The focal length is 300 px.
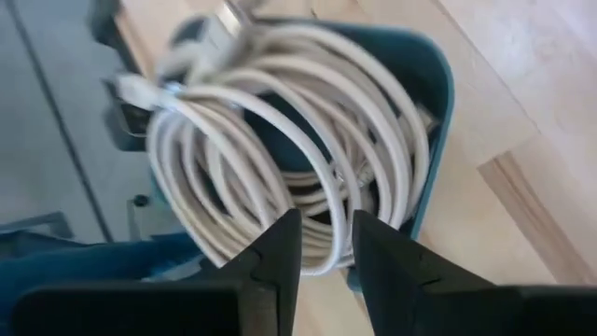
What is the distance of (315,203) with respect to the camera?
19.4 centimetres

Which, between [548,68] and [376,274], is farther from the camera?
[548,68]

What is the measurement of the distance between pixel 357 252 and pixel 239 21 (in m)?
0.125

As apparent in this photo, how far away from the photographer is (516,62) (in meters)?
0.198

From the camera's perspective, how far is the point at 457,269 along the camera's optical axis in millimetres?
64

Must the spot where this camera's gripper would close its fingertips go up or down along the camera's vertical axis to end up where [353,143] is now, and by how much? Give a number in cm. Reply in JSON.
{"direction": "up", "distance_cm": 3.2}

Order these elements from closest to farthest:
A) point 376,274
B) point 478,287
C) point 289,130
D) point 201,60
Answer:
point 478,287 < point 376,274 < point 289,130 < point 201,60

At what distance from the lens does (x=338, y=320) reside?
0.904 feet

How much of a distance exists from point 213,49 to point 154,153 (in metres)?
0.081

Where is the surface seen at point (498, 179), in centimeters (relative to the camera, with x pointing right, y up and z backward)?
(13.9, -0.7, -20.9)

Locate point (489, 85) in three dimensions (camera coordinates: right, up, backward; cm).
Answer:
(13.0, 5.7, -20.6)

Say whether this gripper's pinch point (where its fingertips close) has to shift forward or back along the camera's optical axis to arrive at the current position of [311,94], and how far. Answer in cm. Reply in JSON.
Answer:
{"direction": "forward", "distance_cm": 4.2}

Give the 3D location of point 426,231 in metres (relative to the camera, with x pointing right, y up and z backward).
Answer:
(0.099, -0.048, -0.233)

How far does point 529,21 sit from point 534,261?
0.158 metres

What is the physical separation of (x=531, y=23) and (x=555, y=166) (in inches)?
3.66

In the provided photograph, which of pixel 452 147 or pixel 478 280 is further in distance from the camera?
pixel 452 147

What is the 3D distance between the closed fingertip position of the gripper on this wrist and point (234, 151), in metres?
0.076

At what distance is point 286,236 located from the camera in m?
0.081

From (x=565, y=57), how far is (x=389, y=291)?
20.8cm

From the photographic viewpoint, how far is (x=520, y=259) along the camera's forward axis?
0.207 metres

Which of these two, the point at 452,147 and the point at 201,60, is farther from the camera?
the point at 452,147

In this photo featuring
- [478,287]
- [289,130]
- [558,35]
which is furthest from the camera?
[558,35]

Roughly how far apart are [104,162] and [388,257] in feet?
6.546

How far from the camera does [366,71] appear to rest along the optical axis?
0.150 m

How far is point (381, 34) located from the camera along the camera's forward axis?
155mm

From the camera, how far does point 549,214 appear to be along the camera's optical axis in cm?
19.8

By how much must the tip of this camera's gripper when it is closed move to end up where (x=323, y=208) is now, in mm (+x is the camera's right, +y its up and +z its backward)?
(5, -6, -81)
